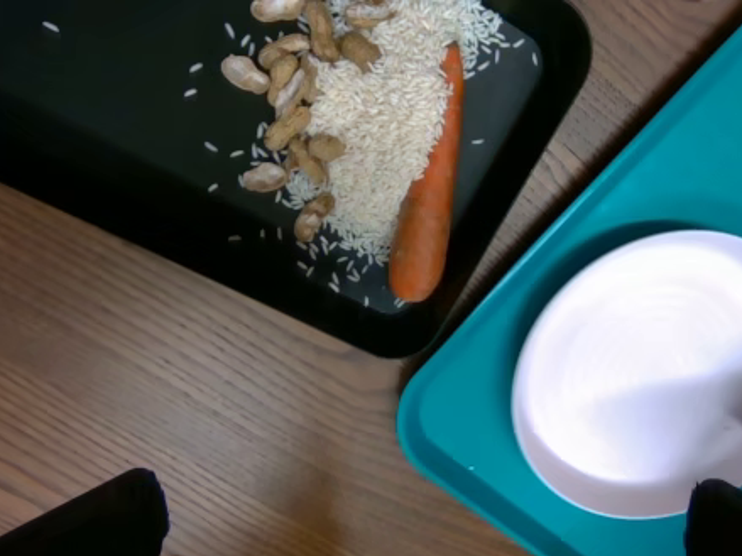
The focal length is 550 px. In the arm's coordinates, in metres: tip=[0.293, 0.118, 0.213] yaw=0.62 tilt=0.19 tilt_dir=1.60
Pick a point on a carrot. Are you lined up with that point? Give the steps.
Carrot: pixel (420, 244)
Where the gripper would land: (383, 253)
Error right in the picture: about 0.018 m
Error up in the picture: about 0.009 m
Picture right, in the arm's axes = (cos(yaw), sin(yaw)) = (cos(0.62), sin(0.62)) = (0.814, 0.581)
Picture up, in the arm's axes = (-sin(yaw), cos(yaw)) = (-0.581, 0.814)
Move = error right * picture right + error up * picture up = 0.018 * (0.814, 0.581) + 0.009 * (-0.581, 0.814) = (0.009, 0.018) m
Goal = tip + move = (0.293, 0.118) + (0.009, 0.018) = (0.302, 0.136) m
Distance to move = sqrt(0.009^2 + 0.018^2) = 0.02012 m
Lined up (within 0.02 m)? 0.02012 >= 0.02, so no
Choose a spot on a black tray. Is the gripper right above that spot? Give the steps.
Black tray: pixel (51, 109)
Where the gripper would land: (383, 253)
Error right in the picture: about -0.159 m
Error up in the picture: about 0.073 m
Picture right, in the arm's axes = (cos(yaw), sin(yaw)) = (cos(0.62), sin(0.62)) = (0.814, 0.581)
Picture up, in the arm's axes = (-sin(yaw), cos(yaw)) = (-0.581, 0.814)
Move = error right * picture right + error up * picture up = -0.159 * (0.814, 0.581) + 0.073 * (-0.581, 0.814) = (-0.172, -0.033) m
Goal = tip + move = (0.293, 0.118) + (-0.172, -0.033) = (0.121, 0.085) m
Distance to move = sqrt((-0.172)^2 + (-0.033)^2) = 0.175 m
Lined up (within 0.02 m)? 0.175 >= 0.02, so no
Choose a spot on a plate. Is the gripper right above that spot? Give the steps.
Plate: pixel (671, 347)
Where the gripper would land: (383, 253)
Error right in the picture: about 0.173 m
Error up in the picture: about -0.059 m
Picture right, in the arm's axes = (cos(yaw), sin(yaw)) = (cos(0.62), sin(0.62)) = (0.814, 0.581)
Picture up, in the arm's axes = (-sin(yaw), cos(yaw)) = (-0.581, 0.814)
Move = error right * picture right + error up * picture up = 0.173 * (0.814, 0.581) + (-0.059) * (-0.581, 0.814) = (0.175, 0.052) m
Goal = tip + move = (0.293, 0.118) + (0.175, 0.052) = (0.468, 0.170) m
Distance to move = sqrt(0.175^2 + 0.052^2) = 0.183 m
Lined up (within 0.02 m)? 0.183 >= 0.02, so no
